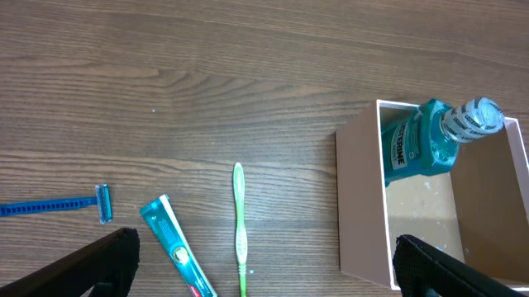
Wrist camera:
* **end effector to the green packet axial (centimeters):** 17
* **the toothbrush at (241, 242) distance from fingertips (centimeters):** 23
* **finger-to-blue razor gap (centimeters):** 29
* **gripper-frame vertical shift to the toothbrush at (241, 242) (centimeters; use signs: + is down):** 16
